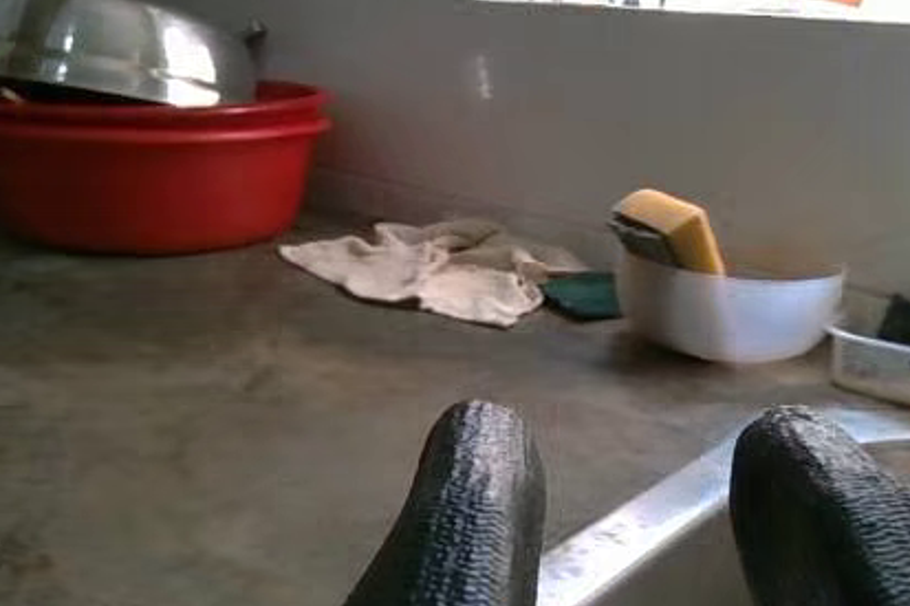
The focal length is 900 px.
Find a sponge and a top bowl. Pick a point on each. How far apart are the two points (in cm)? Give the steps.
Sponge: pixel (659, 225), depth ≈ 47.3 cm
Top bowl: pixel (699, 314), depth ≈ 48.0 cm
Gap in the image plane ≈ 5.1 cm
Depth gap = 48.0 - 47.3 = 0.7 cm
Total distance = sqrt(gap in the image plane^2 + depth gap^2) = sqrt(5.1^2 + 0.7^2) = 5.1 cm
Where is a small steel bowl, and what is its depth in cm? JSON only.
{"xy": [62, 36], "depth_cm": 61.9}
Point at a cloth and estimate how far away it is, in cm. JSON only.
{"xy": [468, 269], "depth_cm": 64.3}
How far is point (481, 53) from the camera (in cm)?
70.5
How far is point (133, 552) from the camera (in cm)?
29.2
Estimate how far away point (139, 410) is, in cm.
39.7
